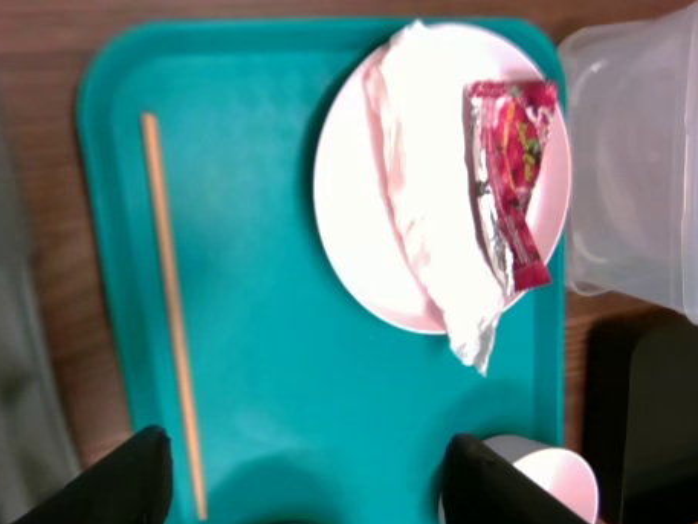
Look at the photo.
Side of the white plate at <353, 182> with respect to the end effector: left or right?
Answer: right
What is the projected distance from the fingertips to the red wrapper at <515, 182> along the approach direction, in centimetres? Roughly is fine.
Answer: 24 centimetres
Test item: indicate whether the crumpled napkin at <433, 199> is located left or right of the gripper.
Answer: right
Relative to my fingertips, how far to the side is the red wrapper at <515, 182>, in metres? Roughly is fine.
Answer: right: 0.13 metres
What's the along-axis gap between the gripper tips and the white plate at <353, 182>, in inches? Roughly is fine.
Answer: 8 inches
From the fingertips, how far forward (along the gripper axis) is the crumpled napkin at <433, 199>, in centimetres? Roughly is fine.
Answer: 22 centimetres
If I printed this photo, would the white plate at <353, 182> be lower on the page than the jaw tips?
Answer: no
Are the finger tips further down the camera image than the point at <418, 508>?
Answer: no
